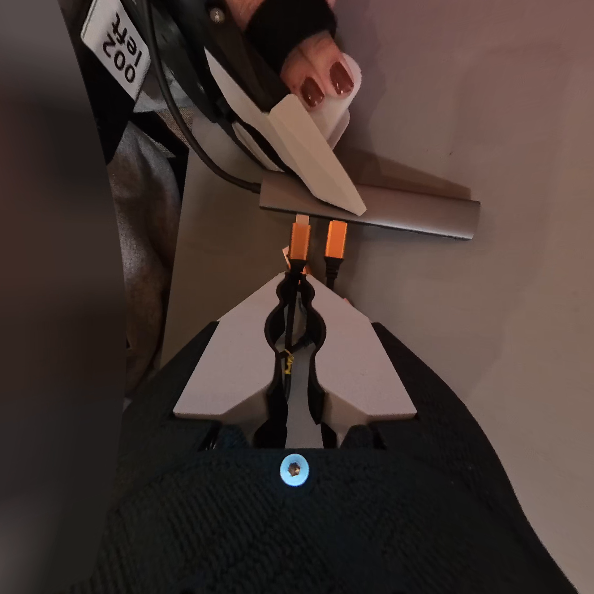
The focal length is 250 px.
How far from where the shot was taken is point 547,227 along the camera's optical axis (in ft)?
0.44

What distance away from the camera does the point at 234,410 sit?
0.07 metres

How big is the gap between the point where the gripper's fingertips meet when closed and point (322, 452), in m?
0.11

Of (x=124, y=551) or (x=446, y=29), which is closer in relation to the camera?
(x=124, y=551)

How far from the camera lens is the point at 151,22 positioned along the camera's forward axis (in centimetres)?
11.2

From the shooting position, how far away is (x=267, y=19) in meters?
0.11

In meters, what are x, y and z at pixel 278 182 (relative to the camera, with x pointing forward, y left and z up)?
(0.138, 0.010, 0.063)

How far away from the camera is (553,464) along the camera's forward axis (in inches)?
5.26

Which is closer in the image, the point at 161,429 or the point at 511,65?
the point at 161,429

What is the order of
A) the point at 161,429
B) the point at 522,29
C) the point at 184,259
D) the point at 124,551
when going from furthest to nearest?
the point at 184,259 > the point at 522,29 > the point at 161,429 > the point at 124,551

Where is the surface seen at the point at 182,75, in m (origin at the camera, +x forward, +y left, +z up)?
(0.150, 0.069, 0.133)

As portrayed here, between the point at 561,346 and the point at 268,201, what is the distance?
0.18 m

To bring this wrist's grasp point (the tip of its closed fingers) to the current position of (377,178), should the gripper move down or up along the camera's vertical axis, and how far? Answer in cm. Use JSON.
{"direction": "up", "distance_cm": 6.4}

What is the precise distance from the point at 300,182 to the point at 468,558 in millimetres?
147

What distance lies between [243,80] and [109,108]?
0.309 feet

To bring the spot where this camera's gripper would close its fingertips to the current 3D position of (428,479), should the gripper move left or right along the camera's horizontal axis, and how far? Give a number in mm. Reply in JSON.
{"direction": "right", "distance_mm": 26}

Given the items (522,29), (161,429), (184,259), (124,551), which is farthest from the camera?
(184,259)

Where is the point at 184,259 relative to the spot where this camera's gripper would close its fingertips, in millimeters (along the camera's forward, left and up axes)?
(60, 96, 19)

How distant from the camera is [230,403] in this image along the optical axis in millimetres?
67

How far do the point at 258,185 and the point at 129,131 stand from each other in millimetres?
230

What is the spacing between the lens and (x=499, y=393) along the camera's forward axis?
0.14m

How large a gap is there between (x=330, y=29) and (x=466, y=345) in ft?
0.58

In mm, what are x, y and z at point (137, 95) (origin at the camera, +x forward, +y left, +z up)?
(157, 100, 127)

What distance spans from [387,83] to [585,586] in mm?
302

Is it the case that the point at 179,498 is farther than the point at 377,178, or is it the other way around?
the point at 377,178

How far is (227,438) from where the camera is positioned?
2.30 inches

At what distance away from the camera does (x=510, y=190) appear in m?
0.14
